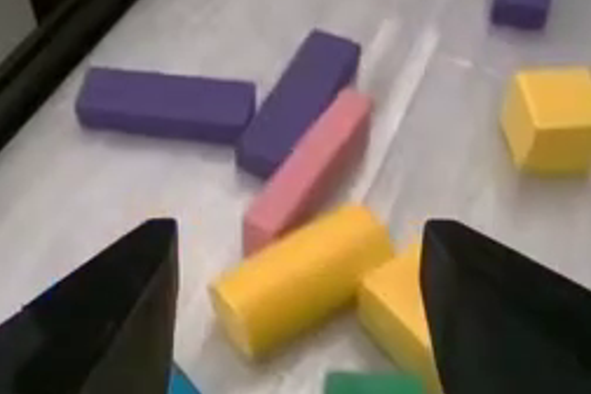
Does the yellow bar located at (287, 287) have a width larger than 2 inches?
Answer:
no
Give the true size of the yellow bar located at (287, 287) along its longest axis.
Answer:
2.6 inches
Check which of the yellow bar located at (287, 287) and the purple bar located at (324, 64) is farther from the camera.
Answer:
the purple bar
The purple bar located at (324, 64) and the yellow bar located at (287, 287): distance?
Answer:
4.6 inches
